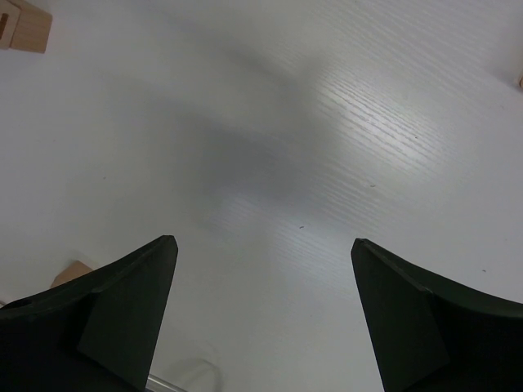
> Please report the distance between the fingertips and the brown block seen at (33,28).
The fingertips are 23.8 centimeters from the brown block seen at (33,28).
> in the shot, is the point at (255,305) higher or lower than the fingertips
The point at (255,305) is lower in the shot.
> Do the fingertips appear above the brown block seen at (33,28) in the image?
No.
